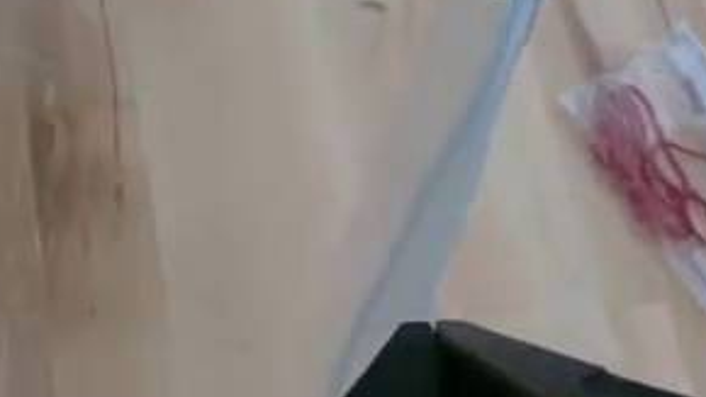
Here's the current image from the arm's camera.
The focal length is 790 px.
Please compare the spot at x=40, y=47 and the spot at x=490, y=198 and say which is nearer to the camera. Answer in JSON.
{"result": "spot at x=40, y=47"}
How much distance separates the camera from the spot at x=660, y=96? (in m) Answer in JSON.
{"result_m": 0.481}
Range to the spot at x=298, y=169? (in m) Answer in JSON.
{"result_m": 0.349}
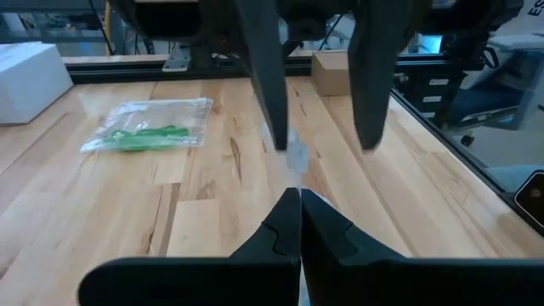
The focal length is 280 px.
Please compare the spot at x=273, y=232 and the spot at x=14, y=70 and say which is nearer to the camera. Answer in JSON.
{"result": "spot at x=273, y=232"}
How much distance separates the camera from the spot at x=182, y=86? (in m) Answer in JSON.
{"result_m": 0.552}
Range to the spot at x=277, y=65? (in m) Answer in JSON.
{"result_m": 0.105}
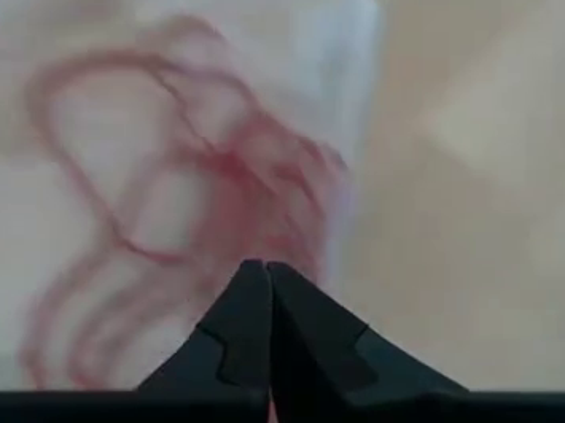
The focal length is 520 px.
Please compare the spot at x=102, y=140 and the spot at x=11, y=371 and say which is nearer to the camera. Answer in JSON.
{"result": "spot at x=11, y=371"}
How much distance separates the camera from the spot at x=530, y=121? (in m) Answer in JSON.
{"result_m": 0.189}
Range to the spot at x=147, y=275? (in m) Answer in JSON.
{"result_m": 0.135}
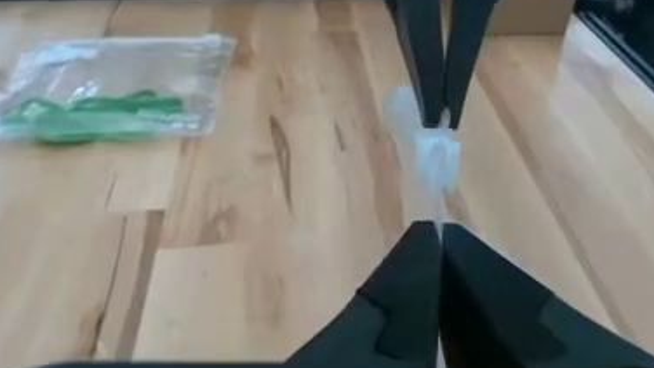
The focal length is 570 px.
Please compare the spot at x=385, y=309 and the spot at x=155, y=226 and say which is nearer to the camera. Answer in JSON.
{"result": "spot at x=385, y=309"}
How much distance separates the camera from the spot at x=628, y=299? (in m) Answer in JSON.
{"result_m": 0.274}
Range to the spot at x=193, y=313? (in m) Answer in JSON.
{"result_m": 0.278}
